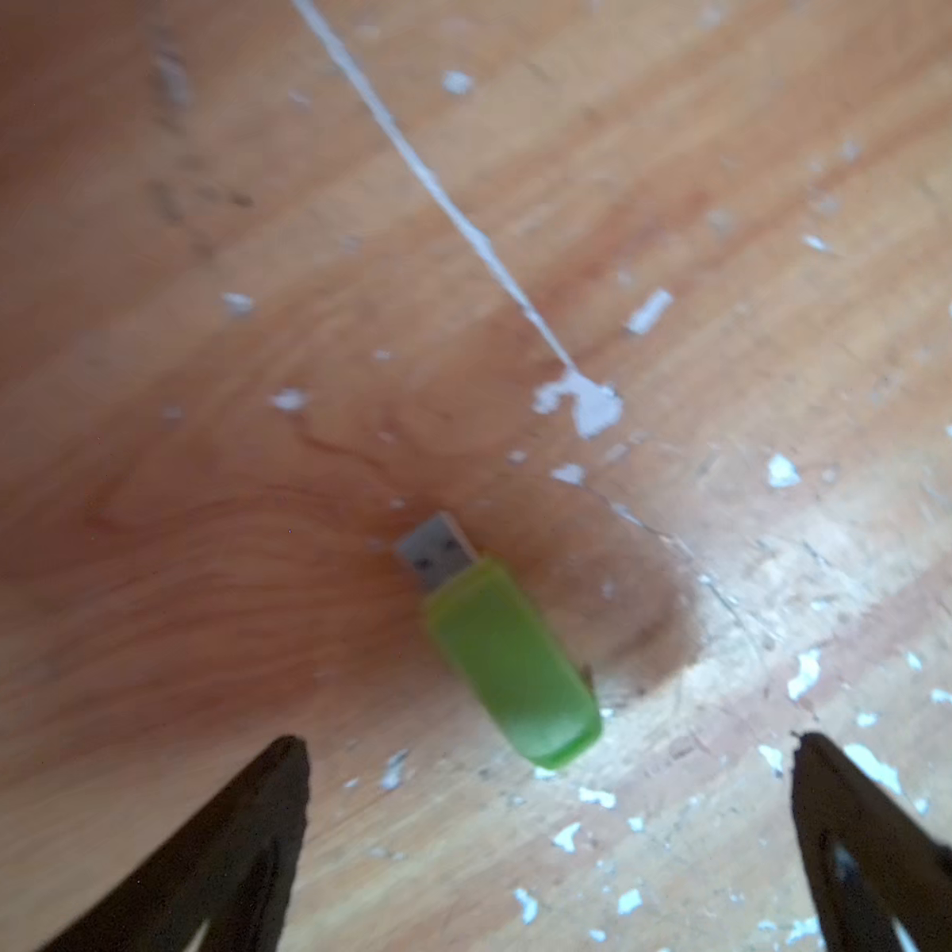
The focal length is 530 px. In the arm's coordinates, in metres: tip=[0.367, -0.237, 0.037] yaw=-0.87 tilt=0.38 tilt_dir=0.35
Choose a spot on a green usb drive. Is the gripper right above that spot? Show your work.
Green usb drive: pixel (505, 660)
Going straight down, the gripper lands at: (548, 748)
Offset right in the picture ≈ -0.008 m
Offset up in the picture ≈ 0.016 m
Picture right, in the arm's axes = (cos(yaw), sin(yaw)) = (cos(-0.87), sin(-0.87)) = (0.645, -0.764)
Picture up, in the arm's axes = (-sin(yaw), cos(yaw)) = (0.764, 0.645)
Move = offset right × picture right + offset up × picture up = -0.008 × (0.645, -0.764) + 0.016 × (0.764, 0.645) = (0.007, 0.016) m
Target = tip + move = (0.367, -0.237) + (0.007, 0.016) = (0.374, -0.221) m
Length of the move = √(0.007² + 0.016²) = 0.017 m
Lined up (within 0.02 m)? 0.017 < 0.02, so yes
